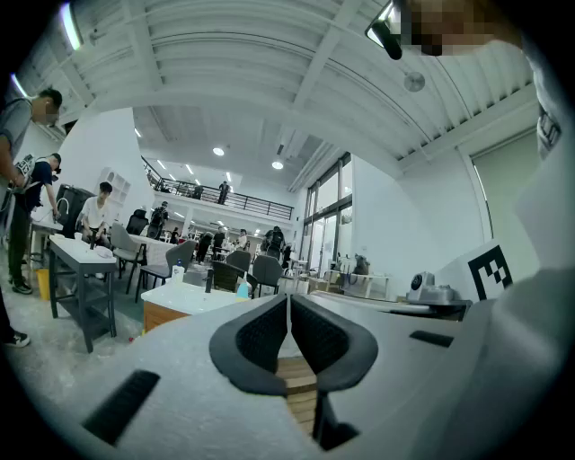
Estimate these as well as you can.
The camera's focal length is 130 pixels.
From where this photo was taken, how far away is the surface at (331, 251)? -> The z-distance from the camera to the surface at (331, 251) is 399.4 cm.
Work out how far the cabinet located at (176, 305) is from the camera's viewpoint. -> The estimated depth of the cabinet located at (176, 305) from the camera is 54.5 cm.
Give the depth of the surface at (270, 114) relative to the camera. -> The z-distance from the camera to the surface at (270, 114) is 129.0 cm.
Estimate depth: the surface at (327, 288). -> The surface at (327, 288) lies at roughly 235.4 cm from the camera.
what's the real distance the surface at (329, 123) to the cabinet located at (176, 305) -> The real-world distance between the surface at (329, 123) and the cabinet located at (176, 305) is approximately 214.7 cm.
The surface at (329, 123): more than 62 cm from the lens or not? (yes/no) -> yes
